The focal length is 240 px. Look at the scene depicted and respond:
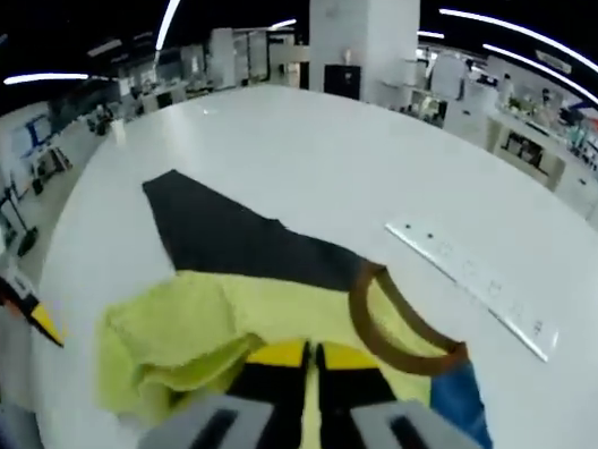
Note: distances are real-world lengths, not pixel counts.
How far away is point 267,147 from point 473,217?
460 mm

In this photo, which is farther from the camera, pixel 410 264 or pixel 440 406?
pixel 410 264

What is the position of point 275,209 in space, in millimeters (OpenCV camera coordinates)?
(-34, -23, 350)

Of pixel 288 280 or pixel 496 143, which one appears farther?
pixel 496 143

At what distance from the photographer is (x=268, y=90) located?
53.56 inches

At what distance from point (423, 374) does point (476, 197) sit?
373 millimetres

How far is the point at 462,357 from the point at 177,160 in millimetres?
650

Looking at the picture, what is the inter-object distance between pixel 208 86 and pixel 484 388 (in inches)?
248.79

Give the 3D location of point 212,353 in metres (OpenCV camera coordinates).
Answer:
(-0.078, 0.113, 0.179)

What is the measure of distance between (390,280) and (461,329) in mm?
99

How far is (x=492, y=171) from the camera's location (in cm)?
47.3

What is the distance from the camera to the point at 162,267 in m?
0.27

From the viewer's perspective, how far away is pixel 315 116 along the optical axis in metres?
0.76

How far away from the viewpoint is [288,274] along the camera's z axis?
0.827ft

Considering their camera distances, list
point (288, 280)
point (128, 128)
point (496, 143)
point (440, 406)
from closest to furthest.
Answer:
point (440, 406) < point (288, 280) < point (128, 128) < point (496, 143)

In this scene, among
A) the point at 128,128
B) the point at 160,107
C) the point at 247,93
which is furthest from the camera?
the point at 160,107

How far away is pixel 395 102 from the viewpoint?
2.46 meters

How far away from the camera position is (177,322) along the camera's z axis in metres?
0.20

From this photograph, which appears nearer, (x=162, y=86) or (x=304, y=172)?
(x=304, y=172)

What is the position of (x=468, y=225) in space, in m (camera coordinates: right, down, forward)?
(0.270, 0.000, 0.311)

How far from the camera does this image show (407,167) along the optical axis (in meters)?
0.46

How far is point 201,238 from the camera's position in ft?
0.98

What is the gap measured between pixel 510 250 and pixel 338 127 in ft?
1.82
